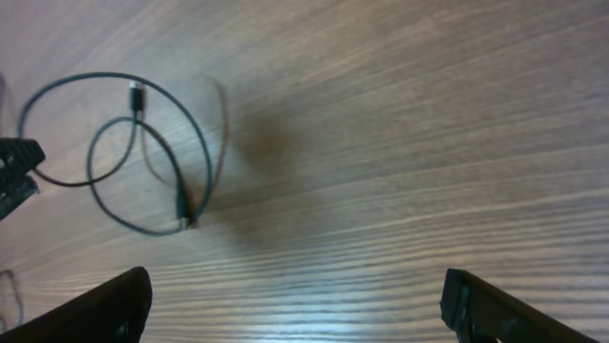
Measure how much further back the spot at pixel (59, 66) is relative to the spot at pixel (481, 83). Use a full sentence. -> Depth-wise, the spot at pixel (59, 66) exceeds the spot at pixel (481, 83) by 8.4 inches.
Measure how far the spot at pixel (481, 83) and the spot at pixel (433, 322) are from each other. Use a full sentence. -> Between the spot at pixel (481, 83) and the spot at pixel (433, 322), the distance is 6.6 inches.
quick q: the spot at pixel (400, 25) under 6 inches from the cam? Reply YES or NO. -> NO
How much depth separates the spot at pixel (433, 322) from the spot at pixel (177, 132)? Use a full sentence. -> From the camera, the spot at pixel (177, 132) is more distant than the spot at pixel (433, 322) by 4.0 inches.
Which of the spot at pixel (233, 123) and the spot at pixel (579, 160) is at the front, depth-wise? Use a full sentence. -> Comparing the spot at pixel (233, 123) and the spot at pixel (579, 160), the smaller distance from the camera belongs to the spot at pixel (579, 160).
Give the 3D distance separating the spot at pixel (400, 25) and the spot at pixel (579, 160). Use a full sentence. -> The direct distance between the spot at pixel (400, 25) and the spot at pixel (579, 160) works out to 5.5 inches.
